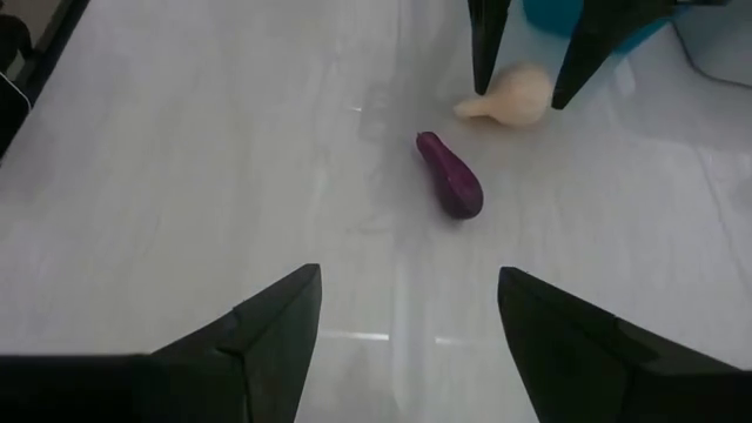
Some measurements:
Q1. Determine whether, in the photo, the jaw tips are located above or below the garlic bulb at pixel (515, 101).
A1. below

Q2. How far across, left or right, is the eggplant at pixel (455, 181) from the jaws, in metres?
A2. 0.035 metres to the right

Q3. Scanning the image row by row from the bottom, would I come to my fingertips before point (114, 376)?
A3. no

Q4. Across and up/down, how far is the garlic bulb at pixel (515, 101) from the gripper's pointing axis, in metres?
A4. 0.081 metres to the right and 0.037 metres up

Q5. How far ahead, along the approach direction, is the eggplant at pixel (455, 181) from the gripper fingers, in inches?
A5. 4.7 inches

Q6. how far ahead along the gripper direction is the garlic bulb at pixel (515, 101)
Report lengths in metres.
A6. 0.167 metres

